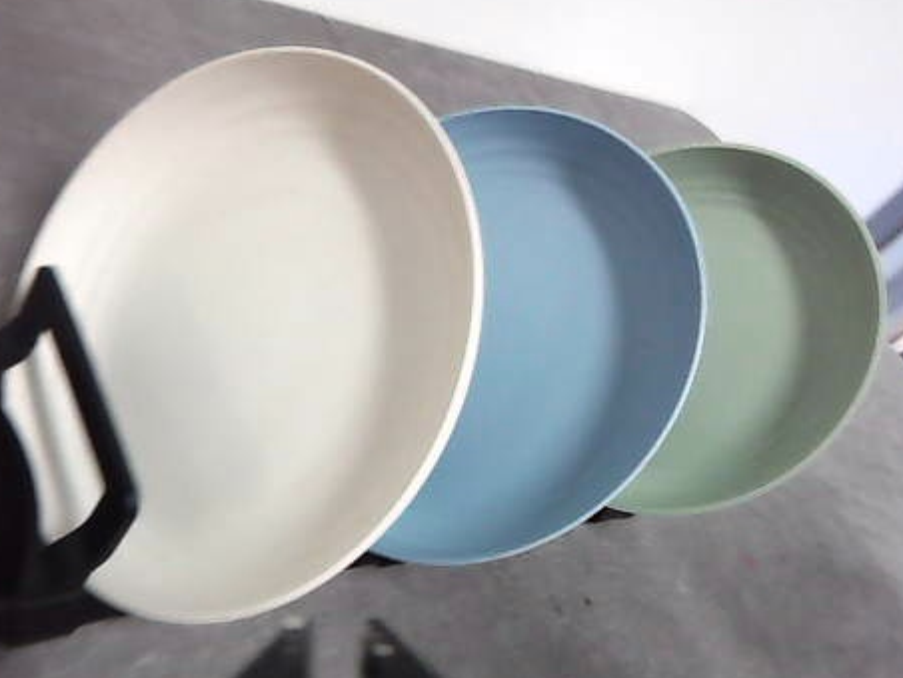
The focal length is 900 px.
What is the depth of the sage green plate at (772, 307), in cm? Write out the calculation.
Physical span ≈ 17.2 cm
Edges: (737, 499), (781, 156)
Apparent span = √((781 - 737)² + (499 - 156)²) = 346 px
Depth = focal length · physical span / apparent span = 900 · 17.2 / 346 = 44.7 cm
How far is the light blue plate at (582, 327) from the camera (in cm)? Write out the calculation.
Physical span ≈ 18.0 cm
Edges: (519, 552), (589, 122)
Apparent span = √((589 - 519)² + (552 - 122)²) = 436 px
Depth = focal length · physical span / apparent span = 900 · 18.0 / 436 = 37.2 cm
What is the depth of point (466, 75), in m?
0.803
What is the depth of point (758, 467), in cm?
45.5
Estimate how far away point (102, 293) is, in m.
0.376
